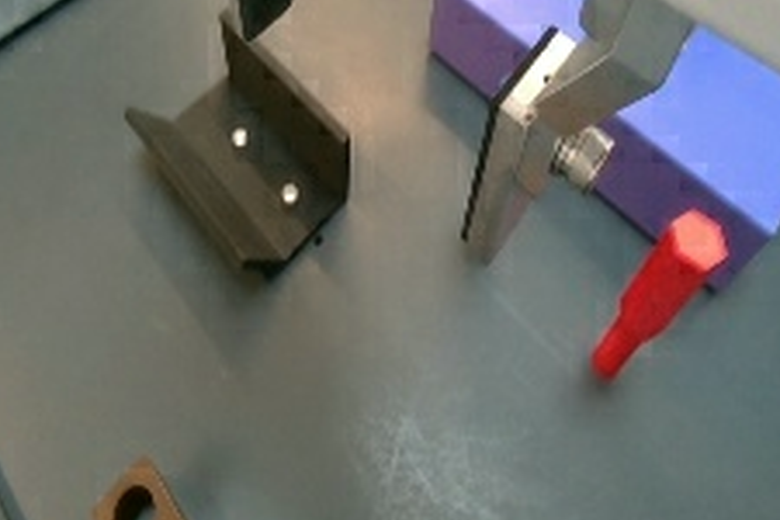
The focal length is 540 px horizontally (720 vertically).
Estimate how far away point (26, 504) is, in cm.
27.9
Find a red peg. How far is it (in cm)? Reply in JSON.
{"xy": [695, 244], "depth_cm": 22.7}
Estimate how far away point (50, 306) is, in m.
0.33
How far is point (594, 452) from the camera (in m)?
0.29
